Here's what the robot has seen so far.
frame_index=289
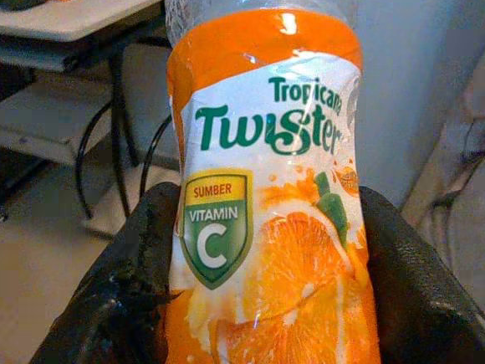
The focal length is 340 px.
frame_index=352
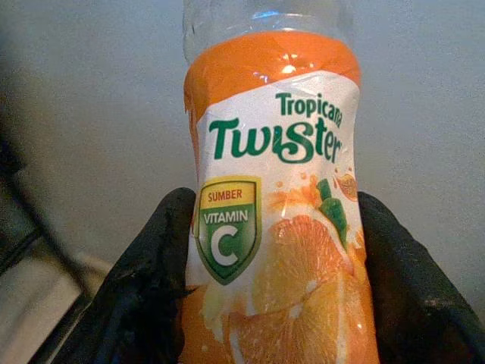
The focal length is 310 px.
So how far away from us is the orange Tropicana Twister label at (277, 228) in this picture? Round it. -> roughly 7 cm
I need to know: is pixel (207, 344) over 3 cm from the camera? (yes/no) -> yes
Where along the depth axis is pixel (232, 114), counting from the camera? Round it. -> roughly 7 cm
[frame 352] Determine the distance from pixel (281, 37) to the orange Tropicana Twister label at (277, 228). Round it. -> roughly 5 cm
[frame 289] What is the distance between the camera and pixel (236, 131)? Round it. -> roughly 7 cm
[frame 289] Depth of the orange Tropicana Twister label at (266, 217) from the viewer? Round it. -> roughly 7 cm
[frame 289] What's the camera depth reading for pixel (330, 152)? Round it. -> roughly 7 cm
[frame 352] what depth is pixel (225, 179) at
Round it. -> roughly 7 cm
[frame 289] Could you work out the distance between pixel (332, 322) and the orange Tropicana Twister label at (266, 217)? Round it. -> roughly 2 cm
